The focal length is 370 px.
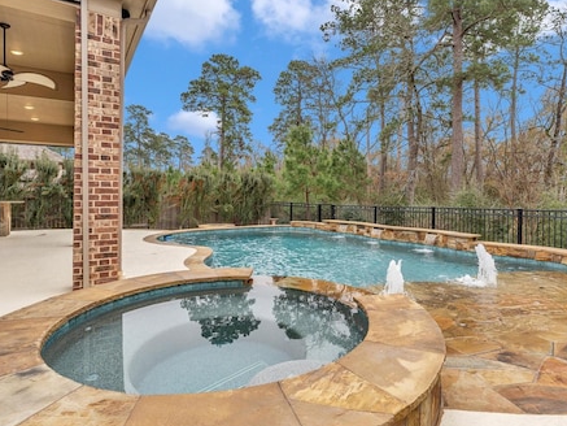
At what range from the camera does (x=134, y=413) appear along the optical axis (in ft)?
4.23

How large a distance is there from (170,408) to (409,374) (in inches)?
38.1

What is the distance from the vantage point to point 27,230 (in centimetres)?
1106

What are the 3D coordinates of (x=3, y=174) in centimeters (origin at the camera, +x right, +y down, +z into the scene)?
(-773, -105, 1084)

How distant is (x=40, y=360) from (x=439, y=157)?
53.4ft

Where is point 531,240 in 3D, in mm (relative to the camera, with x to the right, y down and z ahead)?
(5243, 588, 7297)

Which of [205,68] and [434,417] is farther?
[205,68]

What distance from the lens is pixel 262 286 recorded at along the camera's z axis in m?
3.68

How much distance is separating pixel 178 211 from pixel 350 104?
8037 millimetres

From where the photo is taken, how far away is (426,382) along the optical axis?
1448 mm

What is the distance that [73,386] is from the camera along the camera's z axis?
1521mm

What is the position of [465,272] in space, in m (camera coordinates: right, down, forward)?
(2.78, 0.90, 5.34)

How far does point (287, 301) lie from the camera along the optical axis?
10.9 feet

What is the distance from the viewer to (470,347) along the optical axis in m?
2.49

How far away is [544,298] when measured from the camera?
3.70 meters

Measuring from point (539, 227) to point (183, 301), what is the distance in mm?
7334

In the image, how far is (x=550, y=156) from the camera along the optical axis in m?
11.5

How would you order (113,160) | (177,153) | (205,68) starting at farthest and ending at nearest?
(177,153) → (205,68) → (113,160)

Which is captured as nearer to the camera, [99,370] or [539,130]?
[99,370]

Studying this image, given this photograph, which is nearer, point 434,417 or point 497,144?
point 434,417

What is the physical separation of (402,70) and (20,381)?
1292cm

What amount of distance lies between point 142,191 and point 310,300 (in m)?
9.88

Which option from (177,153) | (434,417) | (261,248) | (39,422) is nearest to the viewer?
(39,422)
